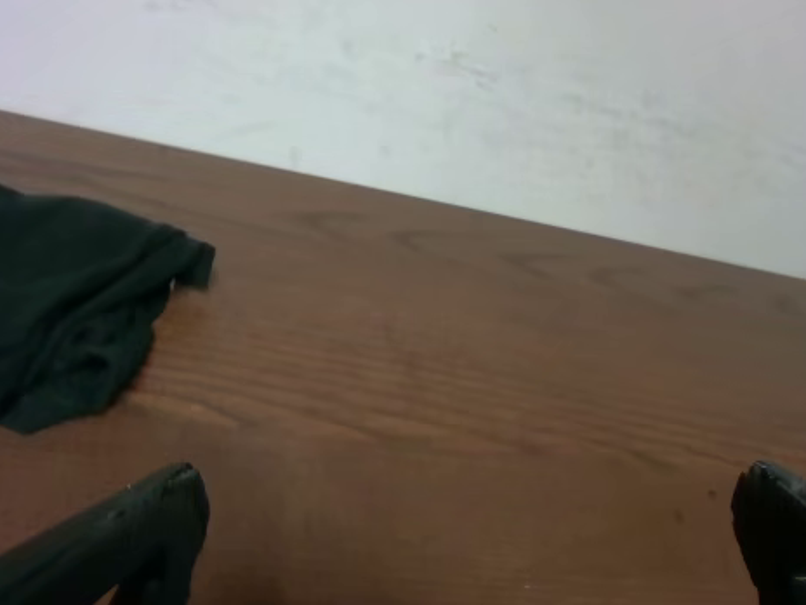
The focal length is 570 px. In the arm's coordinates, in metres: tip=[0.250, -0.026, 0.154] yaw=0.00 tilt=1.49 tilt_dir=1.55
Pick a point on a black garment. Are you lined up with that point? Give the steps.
Black garment: pixel (46, 272)
Going straight down, the gripper lands: below the image
Error right in the image: about -0.210 m
Error up in the image: about 0.209 m
Image right, in the arm's axes = (cos(yaw), sin(yaw)) = (cos(0.00), sin(0.00)) = (1.000, 0.000)
Image up, in the arm's axes = (-sin(yaw), cos(yaw)) = (0.000, 1.000)
Move = error right * image right + error up * image up = -0.210 * (1.000, 0.000) + 0.209 * (0.000, 1.000) = (-0.210, 0.209) m
Target = tip + move = (0.250, -0.026) + (-0.210, 0.209) = (0.040, 0.183) m
Length of the move = sqrt((-0.210)^2 + 0.209^2) = 0.296 m
Lined up (within 0.02 m)? 0.296 >= 0.02, so no
